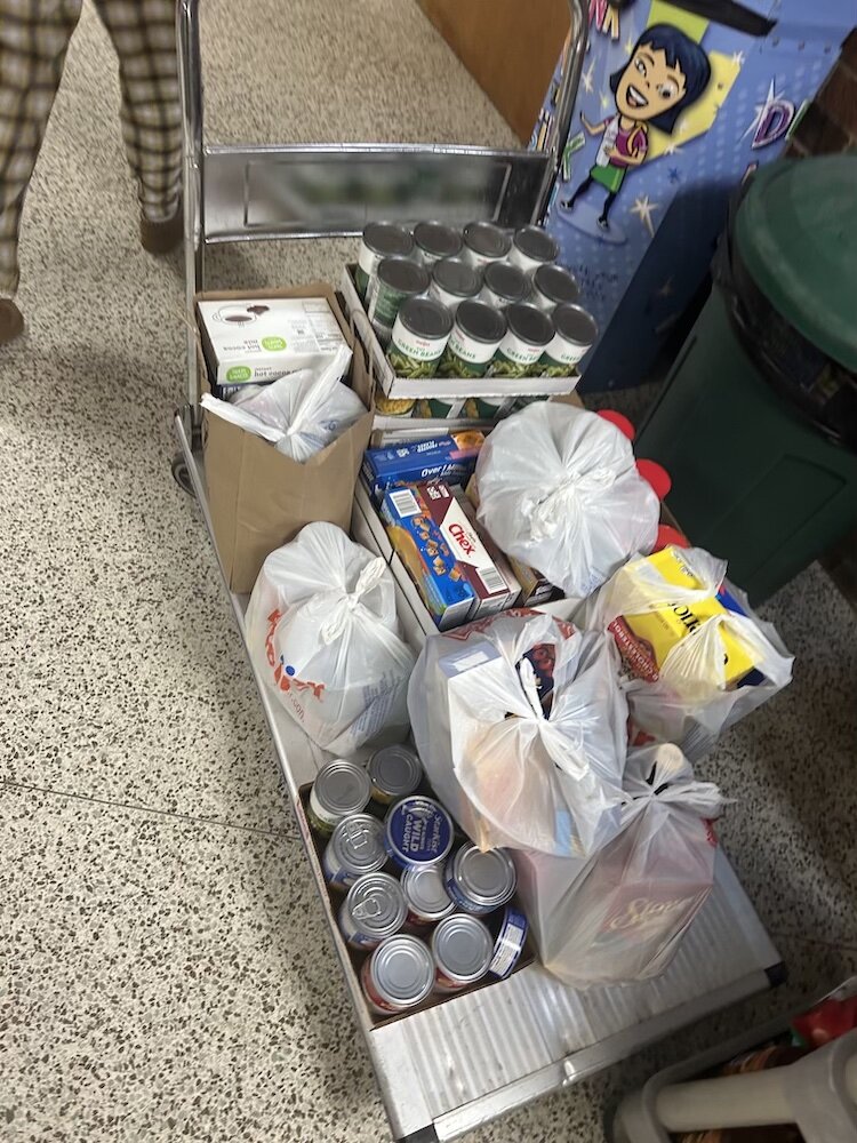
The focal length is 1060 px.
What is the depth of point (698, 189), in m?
1.711
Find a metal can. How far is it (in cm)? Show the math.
Location: (419, 337)
Edges: (407, 376), (432, 297)
Span in pixels = sqrt((432 - 407)^2 + (376 - 297)^2) = 83 px
True span: about 10.6 cm
Depth = focal length * true span / span in pixels = 1060 * 10.6 / 83 = 135.4 cm
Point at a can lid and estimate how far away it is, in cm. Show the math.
Location: (462, 948)
Edges: (454, 913), (471, 983)
Span in pixels = sqrt((471 - 454)^2 + (983 - 913)^2) = 72 px
True span: about 8.8 cm
Depth = focal length * true span / span in pixels = 1060 * 8.8 / 72 = 129.6 cm
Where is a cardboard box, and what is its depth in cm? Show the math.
Location: (272, 477)
Edges: (240, 591), (331, 289)
Span in pixels = sqrt((331 - 240)^2 + (591 - 289)^2) = 315 px
True span: about 42.5 cm
Depth = focal length * true span / span in pixels = 1060 * 42.5 / 315 = 143.0 cm
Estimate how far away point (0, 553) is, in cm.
164.0
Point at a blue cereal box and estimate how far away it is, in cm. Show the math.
Location: (427, 557)
Edges: (392, 488), (461, 622)
Span in pixels = sqrt((461 - 392)^2 + (622 - 488)^2) = 151 px
True span: about 19.9 cm
Depth = focal length * true span / span in pixels = 1060 * 19.9 / 151 = 139.7 cm
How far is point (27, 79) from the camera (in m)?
1.560
